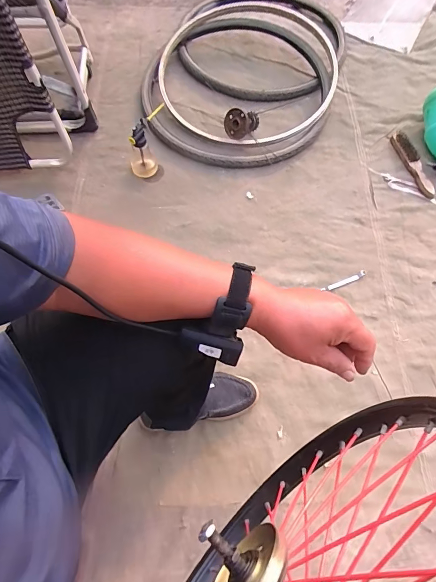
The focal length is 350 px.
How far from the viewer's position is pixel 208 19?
1.219 meters

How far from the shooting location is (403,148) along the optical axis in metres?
1.085

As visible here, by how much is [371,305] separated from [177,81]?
102.8 cm

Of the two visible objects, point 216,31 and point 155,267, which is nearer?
point 155,267

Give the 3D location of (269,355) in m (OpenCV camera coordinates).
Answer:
(0.129, 0.163, 0.864)

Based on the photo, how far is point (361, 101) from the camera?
3.874 feet

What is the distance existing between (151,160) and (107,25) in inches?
31.09

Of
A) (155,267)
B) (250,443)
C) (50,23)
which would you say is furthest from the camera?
(50,23)

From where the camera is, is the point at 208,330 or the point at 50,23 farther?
the point at 50,23

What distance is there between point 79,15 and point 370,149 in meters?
1.349

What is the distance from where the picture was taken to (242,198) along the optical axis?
3.427 ft

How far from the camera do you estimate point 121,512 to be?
27.83 inches

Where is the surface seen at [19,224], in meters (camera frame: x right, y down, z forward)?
(-0.149, -0.049, 0.261)

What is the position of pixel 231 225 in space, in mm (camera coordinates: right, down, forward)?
(39, -189, 1015)

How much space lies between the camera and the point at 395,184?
3.450ft

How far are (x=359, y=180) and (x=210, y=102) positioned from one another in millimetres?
548

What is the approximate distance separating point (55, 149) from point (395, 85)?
44.92 inches

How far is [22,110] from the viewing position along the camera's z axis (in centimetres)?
94.3

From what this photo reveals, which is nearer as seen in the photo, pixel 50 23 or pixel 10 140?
pixel 50 23

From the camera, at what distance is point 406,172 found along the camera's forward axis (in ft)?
3.467

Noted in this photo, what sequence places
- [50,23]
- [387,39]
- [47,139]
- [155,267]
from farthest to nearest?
[387,39] → [47,139] → [50,23] → [155,267]

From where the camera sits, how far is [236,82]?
1246 mm

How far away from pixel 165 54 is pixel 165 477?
1.325 m
